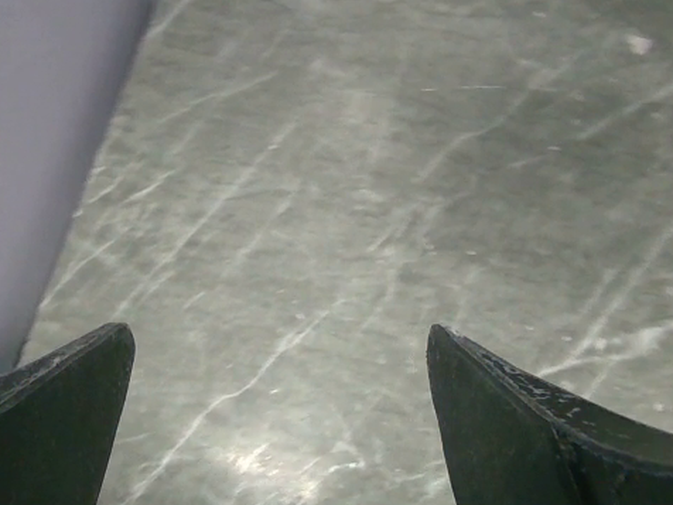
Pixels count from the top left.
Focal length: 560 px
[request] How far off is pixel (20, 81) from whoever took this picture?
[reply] approx. 33.5cm
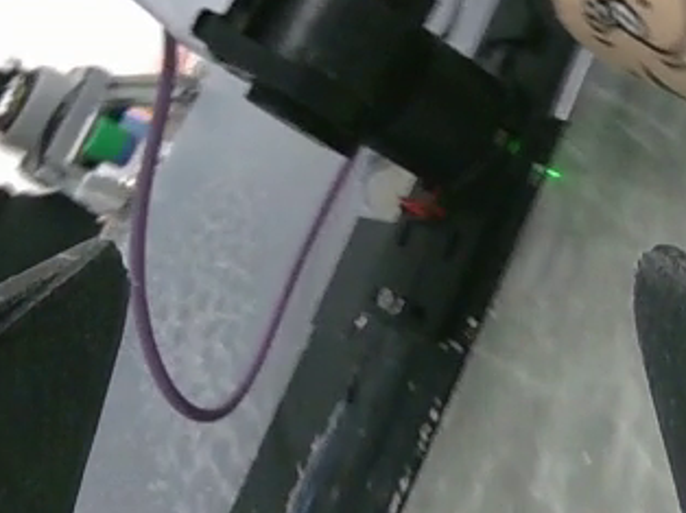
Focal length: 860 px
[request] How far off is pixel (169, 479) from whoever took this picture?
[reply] approx. 54.5cm
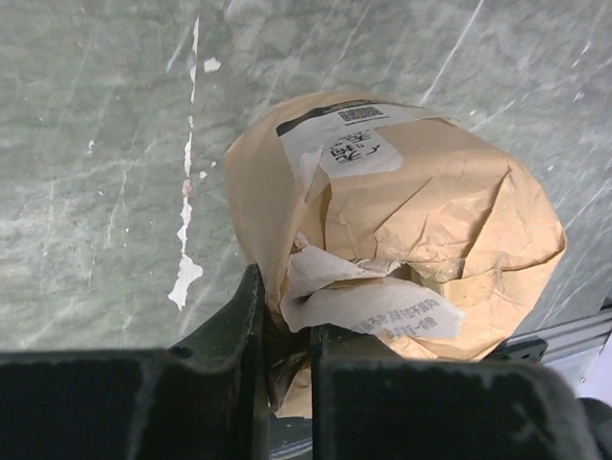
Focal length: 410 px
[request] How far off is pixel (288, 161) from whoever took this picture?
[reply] approx. 11.5cm
